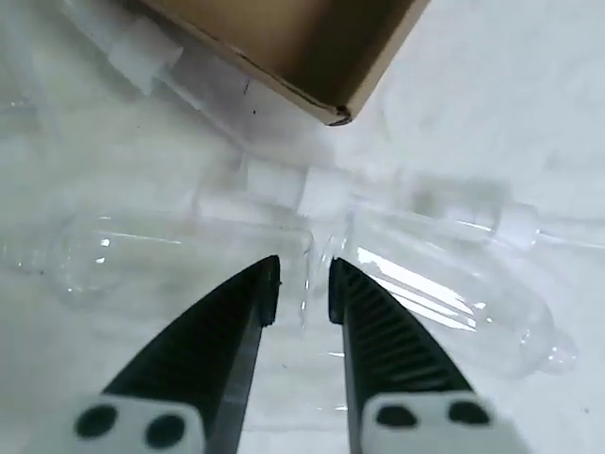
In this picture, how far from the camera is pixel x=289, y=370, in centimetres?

around 20 centimetres

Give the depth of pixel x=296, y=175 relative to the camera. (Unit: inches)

around 7 inches

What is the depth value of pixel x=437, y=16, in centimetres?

around 19 centimetres

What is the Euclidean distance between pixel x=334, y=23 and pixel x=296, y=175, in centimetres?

around 7 centimetres

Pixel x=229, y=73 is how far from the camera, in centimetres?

around 18 centimetres

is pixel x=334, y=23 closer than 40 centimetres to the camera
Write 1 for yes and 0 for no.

1

